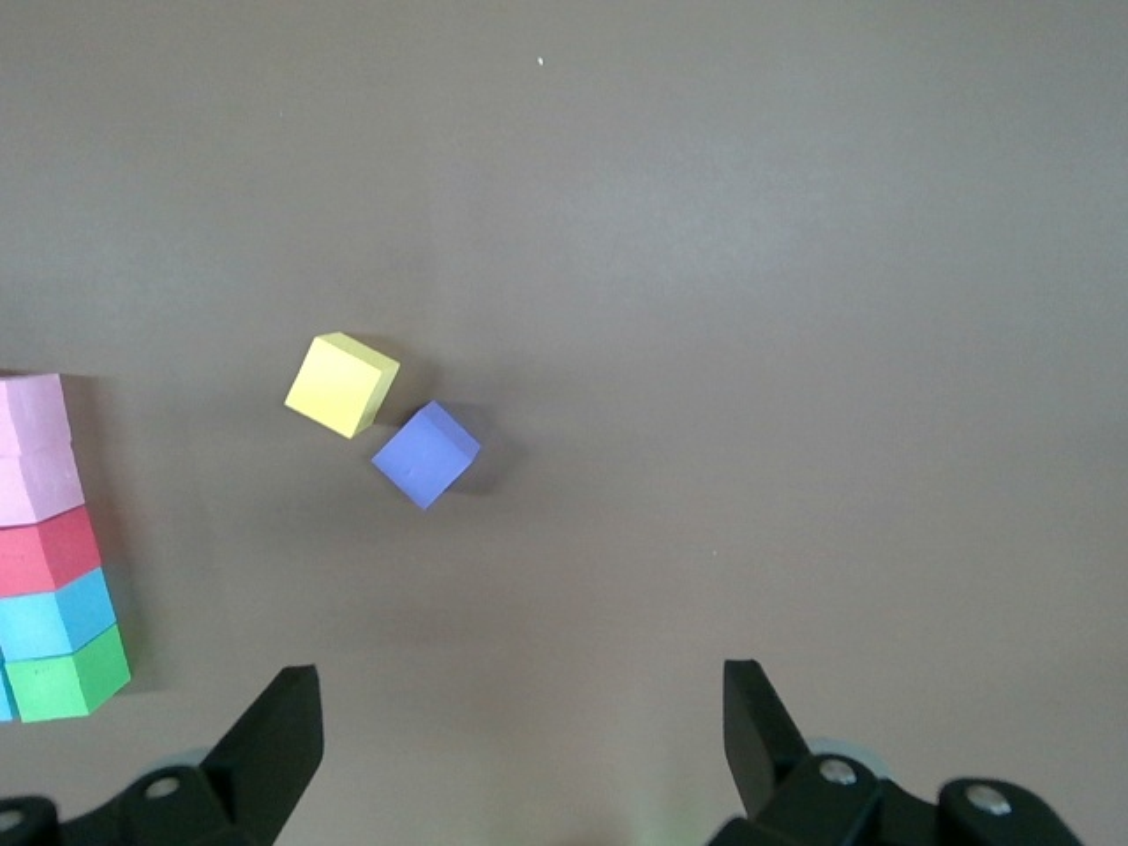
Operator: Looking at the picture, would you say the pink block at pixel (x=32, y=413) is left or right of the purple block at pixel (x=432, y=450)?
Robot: left
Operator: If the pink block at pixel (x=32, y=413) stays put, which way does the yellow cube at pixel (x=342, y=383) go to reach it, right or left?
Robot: left
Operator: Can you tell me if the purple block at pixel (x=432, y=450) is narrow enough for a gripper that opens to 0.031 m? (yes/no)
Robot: no
